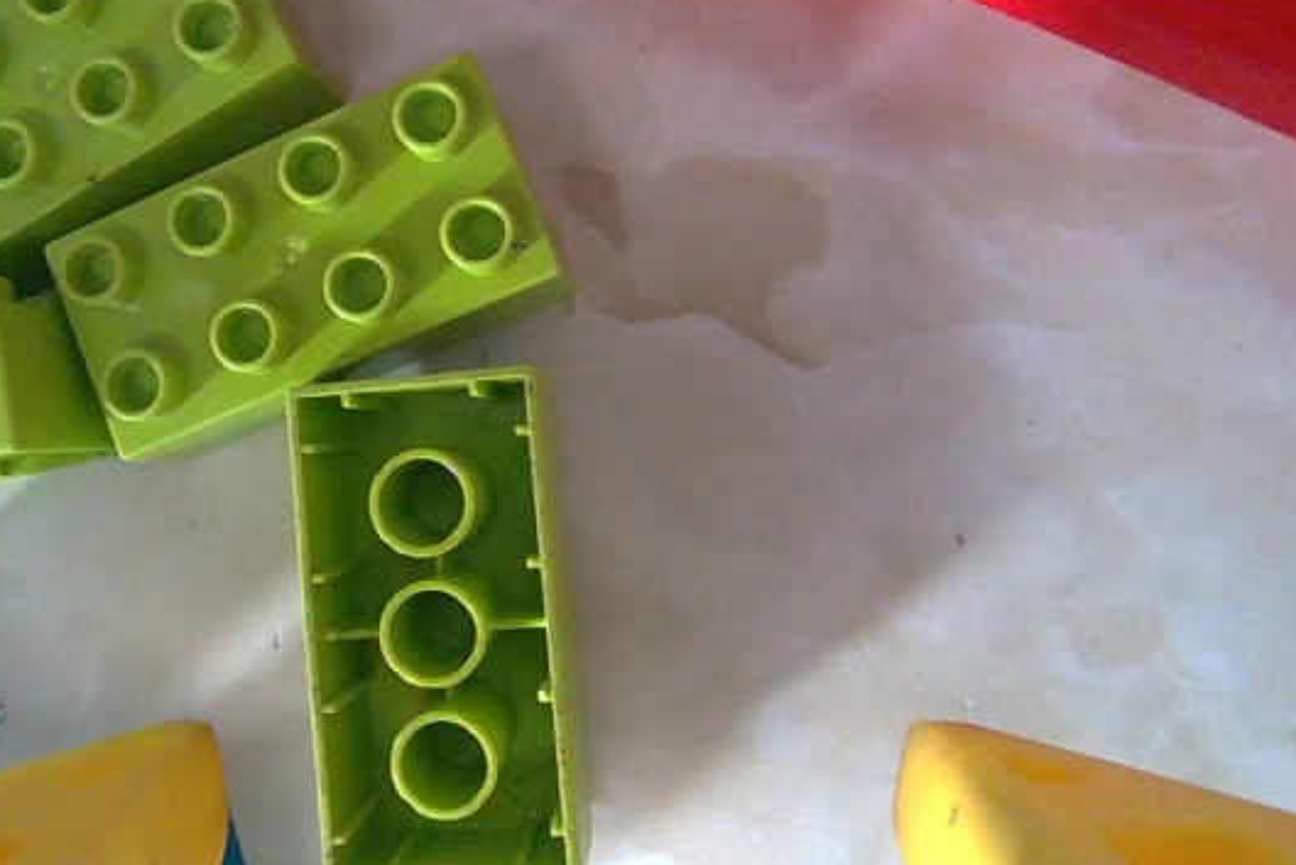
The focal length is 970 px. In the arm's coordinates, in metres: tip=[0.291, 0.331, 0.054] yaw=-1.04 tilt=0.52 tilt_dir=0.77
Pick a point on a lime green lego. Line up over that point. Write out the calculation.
Lime green lego: pixel (133, 60)
Where the gripper would land: (595, 690)
Gap right in the picture ≈ -0.059 m
Gap up in the picture ≈ 0.083 m
Picture right, in the arm's axes = (cos(yaw), sin(yaw)) = (cos(-1.04), sin(-1.04)) = (0.506, -0.862)
Picture up, in the arm's axes = (-sin(yaw), cos(yaw)) = (0.862, 0.506)
Move = gap right * picture right + gap up * picture up = -0.059 * (0.506, -0.862) + 0.083 * (0.862, 0.506) = (0.042, 0.093) m
New position = tip + move = (0.291, 0.331) + (0.042, 0.093) = (0.333, 0.424) m
Length of the move = sqrt(0.042^2 + 0.093^2) = 0.102 m
Already lined up (within 0.02 m)? 0.102 >= 0.02, so no
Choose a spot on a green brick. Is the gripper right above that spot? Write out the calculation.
Green brick: pixel (378, 226)
Where the gripper would land: (595, 690)
Gap right in the picture ≈ -0.026 m
Gap up in the picture ≈ 0.060 m
Picture right, in the arm's axes = (cos(yaw), sin(yaw)) = (cos(-1.04), sin(-1.04)) = (0.506, -0.862)
Picture up, in the arm's axes = (-sin(yaw), cos(yaw)) = (0.862, 0.506)
Move = gap right * picture right + gap up * picture up = -0.026 * (0.506, -0.862) + 0.060 * (0.862, 0.506) = (0.039, 0.053) m
New position = tip + move = (0.291, 0.331) + (0.039, 0.053) = (0.330, 0.384) m
Length of the move = sqrt(0.039^2 + 0.053^2) = 0.066 m
Lined up (within 0.02 m)? 0.066 >= 0.02, so no
